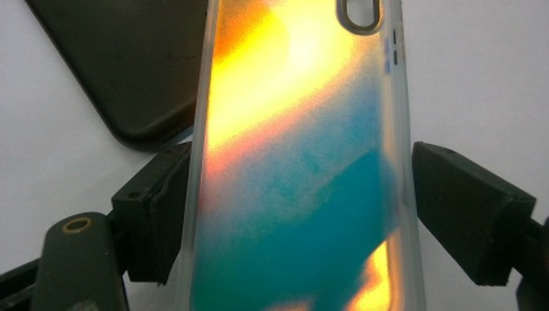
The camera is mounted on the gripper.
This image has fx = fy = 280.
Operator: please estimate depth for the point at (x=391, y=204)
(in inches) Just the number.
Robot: 3.2
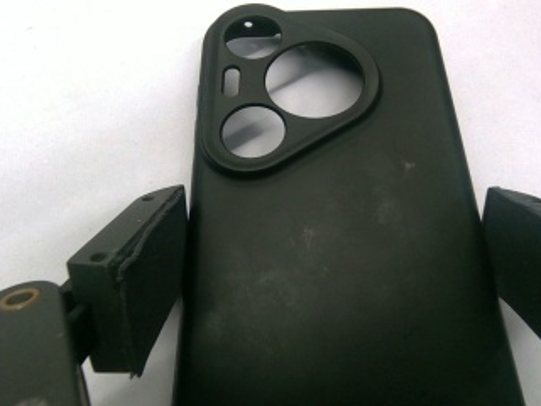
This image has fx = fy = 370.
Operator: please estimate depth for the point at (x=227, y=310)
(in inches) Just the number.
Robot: 3.2
